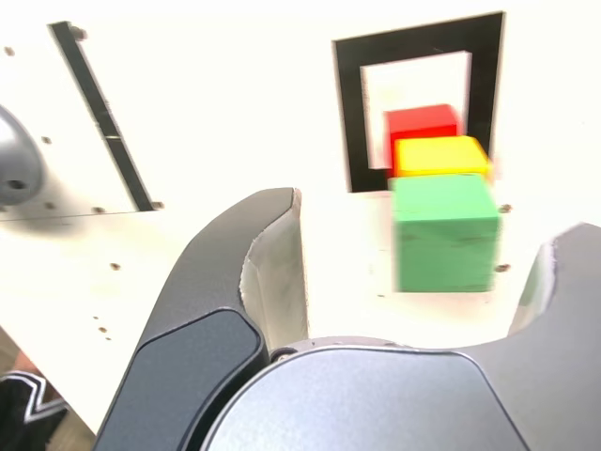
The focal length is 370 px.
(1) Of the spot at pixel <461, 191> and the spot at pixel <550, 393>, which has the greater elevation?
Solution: The spot at pixel <550, 393> is higher.
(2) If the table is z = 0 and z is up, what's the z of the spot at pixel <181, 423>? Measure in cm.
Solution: It's 22.4 cm up.
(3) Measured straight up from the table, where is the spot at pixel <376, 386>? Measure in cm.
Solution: Its height is 21.6 cm.
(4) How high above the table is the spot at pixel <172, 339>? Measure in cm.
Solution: It's 20.9 cm up.
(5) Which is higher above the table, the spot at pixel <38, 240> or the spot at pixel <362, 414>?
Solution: The spot at pixel <362, 414> is higher.
